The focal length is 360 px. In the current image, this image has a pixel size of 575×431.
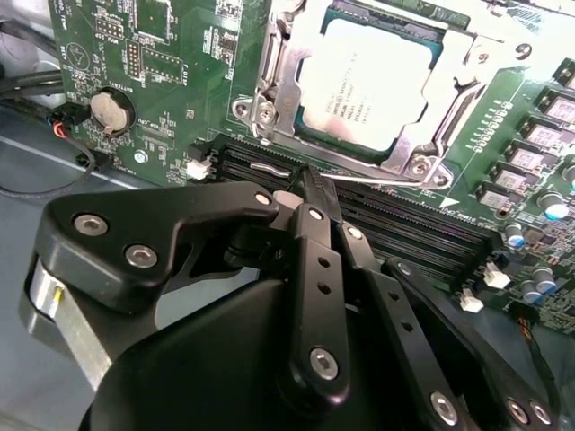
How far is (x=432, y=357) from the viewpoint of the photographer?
0.260ft

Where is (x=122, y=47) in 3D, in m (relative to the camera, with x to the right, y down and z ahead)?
(-0.075, -0.076, 0.161)

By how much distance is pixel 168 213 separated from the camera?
8.8 centimetres

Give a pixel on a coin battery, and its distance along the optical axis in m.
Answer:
(112, 109), 0.175 m

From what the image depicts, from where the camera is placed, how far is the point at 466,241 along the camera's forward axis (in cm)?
17.0

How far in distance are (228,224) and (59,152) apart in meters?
0.16

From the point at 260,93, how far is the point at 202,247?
0.08 metres

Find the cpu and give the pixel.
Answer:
(368, 83)

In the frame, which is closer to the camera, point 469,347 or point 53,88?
point 469,347

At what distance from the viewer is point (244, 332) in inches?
2.87

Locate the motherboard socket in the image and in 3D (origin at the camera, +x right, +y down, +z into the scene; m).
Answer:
(270, 118), at (-0.007, -0.041, 0.155)

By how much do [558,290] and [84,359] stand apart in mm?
206

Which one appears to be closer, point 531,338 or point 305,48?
point 305,48

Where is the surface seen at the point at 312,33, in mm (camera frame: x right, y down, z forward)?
(9, -66, 130)

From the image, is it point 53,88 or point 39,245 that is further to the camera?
point 53,88

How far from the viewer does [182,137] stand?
182 mm

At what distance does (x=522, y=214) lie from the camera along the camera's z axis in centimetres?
15.7

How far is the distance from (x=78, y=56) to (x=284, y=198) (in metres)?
0.13

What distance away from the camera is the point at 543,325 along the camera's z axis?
0.19m

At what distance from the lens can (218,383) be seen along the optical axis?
6.1 cm
